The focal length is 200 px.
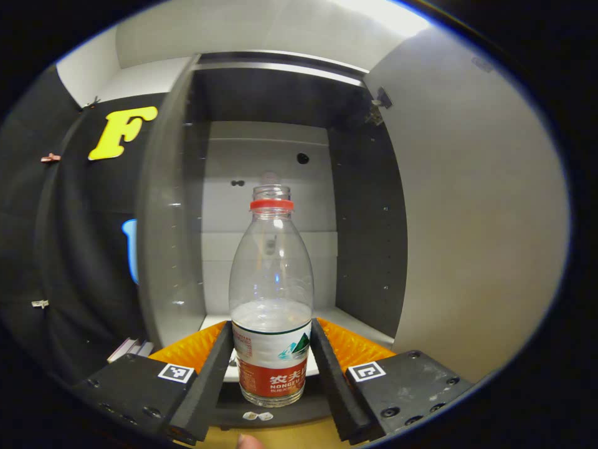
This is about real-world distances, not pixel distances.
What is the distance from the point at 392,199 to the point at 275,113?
1.343 feet

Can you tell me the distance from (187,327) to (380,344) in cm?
34.5

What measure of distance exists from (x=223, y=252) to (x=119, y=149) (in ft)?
2.10

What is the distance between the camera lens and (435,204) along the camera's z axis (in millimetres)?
231

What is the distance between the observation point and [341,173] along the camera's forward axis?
0.53 m

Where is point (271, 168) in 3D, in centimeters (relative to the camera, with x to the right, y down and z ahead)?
(-7.3, -17.9, 53.7)

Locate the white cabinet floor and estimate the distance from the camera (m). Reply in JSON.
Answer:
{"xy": [346, 318], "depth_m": 0.446}

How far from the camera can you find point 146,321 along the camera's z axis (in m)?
0.15

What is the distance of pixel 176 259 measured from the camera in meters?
0.26

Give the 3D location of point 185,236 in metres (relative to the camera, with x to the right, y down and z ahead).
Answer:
(-0.198, 0.024, 0.308)

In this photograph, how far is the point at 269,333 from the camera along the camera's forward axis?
0.353ft

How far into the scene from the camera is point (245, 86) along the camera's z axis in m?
0.32

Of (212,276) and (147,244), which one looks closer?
(147,244)

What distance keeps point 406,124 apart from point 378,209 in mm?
196

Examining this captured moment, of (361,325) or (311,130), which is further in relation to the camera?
(311,130)

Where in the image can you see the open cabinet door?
[477,218]

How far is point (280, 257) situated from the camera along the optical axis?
122mm

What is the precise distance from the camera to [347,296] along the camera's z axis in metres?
0.49

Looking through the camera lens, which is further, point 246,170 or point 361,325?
point 246,170
